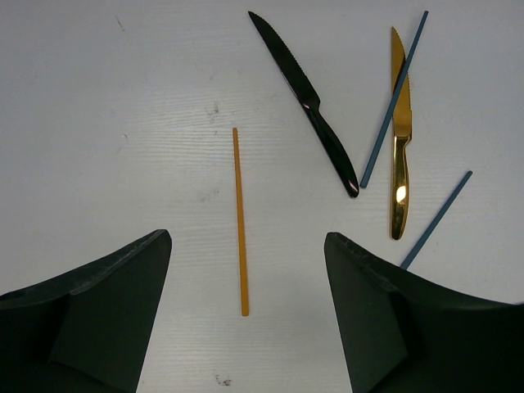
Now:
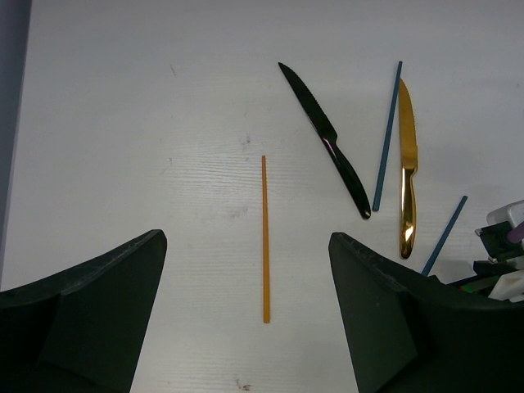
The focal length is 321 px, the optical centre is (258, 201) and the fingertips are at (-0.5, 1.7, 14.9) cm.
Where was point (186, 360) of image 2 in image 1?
[160, 358]
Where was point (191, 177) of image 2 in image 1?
[152, 156]
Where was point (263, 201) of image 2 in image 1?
[236, 182]
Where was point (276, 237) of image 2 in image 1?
[252, 222]
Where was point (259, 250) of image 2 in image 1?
[234, 237]
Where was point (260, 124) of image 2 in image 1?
[230, 90]
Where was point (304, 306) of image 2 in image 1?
[287, 296]
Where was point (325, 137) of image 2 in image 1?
[306, 104]
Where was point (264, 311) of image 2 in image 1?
[243, 303]
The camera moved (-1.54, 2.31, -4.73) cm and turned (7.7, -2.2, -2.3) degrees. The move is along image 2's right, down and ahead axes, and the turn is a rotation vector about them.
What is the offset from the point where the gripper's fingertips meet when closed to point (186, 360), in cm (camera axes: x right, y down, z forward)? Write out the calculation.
Same point in image 1: (160, 358)
Lens distortion: small
Corrected for the turn = (160, 358) rotated by (-7.7, 2.2, 2.3) degrees = (159, 409)
Shift in y = 409 - 360 = 49 px
Pixels from centre = 409 - 201 = 208 px
Depth = (focal length × move down - pixels from centre × move ahead) / shift = (321 × 2.31 - 208 × (-4.73)) / 49 = (741.51 - (-983.84)) / 49 = 1725.35 / 49 = 35.2 cm
Right of the camera ≈ -8.1 cm
Down from the camera ≈ 17.6 cm
From the fingertips = (right, down, depth) - fingertips = (-8.1, 17.6, 35.2) - (-0.5, 1.7, 14.9) = (-7.6, 15.9, 20.3) cm
Between the fingers? no
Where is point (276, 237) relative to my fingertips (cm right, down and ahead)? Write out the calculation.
Same point in image 1: (252, 222)
Lens distortion: small
Corrected for the turn = (252, 222) rotated by (-7.7, 2.2, 2.3) degrees = (263, 266)
Shift in y = 266 - 237 = 29 px
Pixels from centre = 266 - 201 = 65 px
Depth = (focal length × move down - pixels from centre × move ahead) / shift = (321 × 2.31 - 65 × (-4.73)) / 29 = (741.51 - (-307.45)) / 29 = 1048.96 / 29 = 36.2 cm
Right of the camera = (x - centre x) × depth / focal length = (276 - 258) × 36.2 / 321 = 2.0 cm
Down from the camera = (y - centre y) × depth / focal length = (237 - 201) × 36.2 / 321 = 4.1 cm
From the fingertips = (right, down, depth) - fingertips = (2.0, 4.1, 36.2) - (-0.5, 1.7, 14.9) = (2.5, 2.4, 21.3) cm
Between the fingers? no
